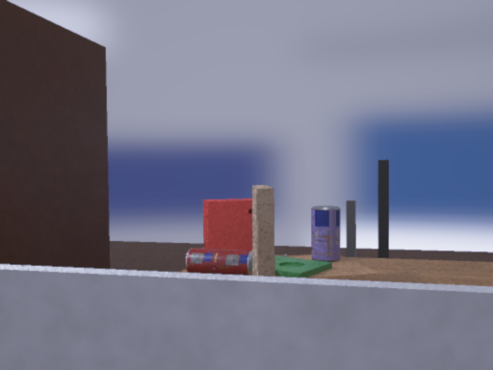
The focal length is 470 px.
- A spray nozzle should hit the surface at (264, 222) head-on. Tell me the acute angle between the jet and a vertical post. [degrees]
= 90
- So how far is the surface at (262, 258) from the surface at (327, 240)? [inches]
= 14
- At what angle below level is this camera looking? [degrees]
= 2
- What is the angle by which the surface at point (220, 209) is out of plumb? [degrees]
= 0
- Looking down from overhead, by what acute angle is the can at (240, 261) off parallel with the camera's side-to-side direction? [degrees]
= 17
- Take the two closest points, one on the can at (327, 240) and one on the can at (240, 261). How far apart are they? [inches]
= 7
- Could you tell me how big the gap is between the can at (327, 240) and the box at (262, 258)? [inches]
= 9
